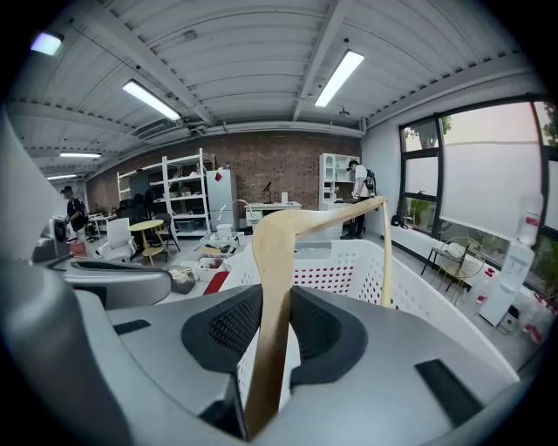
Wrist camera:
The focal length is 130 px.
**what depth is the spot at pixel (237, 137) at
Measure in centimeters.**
295.4 cm

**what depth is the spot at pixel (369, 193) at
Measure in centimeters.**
234.4 cm

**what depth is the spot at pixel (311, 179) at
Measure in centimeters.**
328.2 cm

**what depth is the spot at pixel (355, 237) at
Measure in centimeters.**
276.1 cm

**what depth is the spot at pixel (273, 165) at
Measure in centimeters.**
319.9 cm

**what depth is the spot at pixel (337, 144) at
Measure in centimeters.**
303.3 cm

